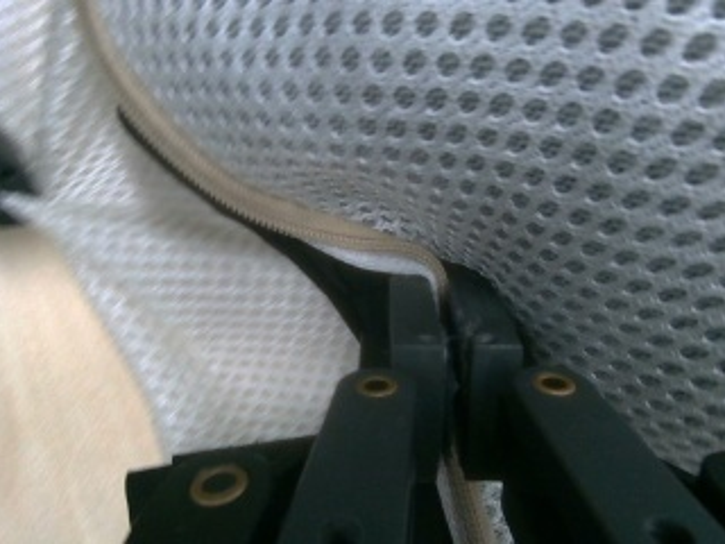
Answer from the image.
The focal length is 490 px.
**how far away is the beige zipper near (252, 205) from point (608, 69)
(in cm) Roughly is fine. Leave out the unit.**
7

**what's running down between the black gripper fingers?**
A beige zipper strip runs down between the gripper fingers.

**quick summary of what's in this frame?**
A close-up of black gripper fingers at the beige zipper edge of a whitish mesh item, with a pale tan surface at the lower left.

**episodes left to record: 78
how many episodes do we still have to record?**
There are 78 episodes left to record.

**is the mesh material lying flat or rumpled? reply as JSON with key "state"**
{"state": "rumpled"}

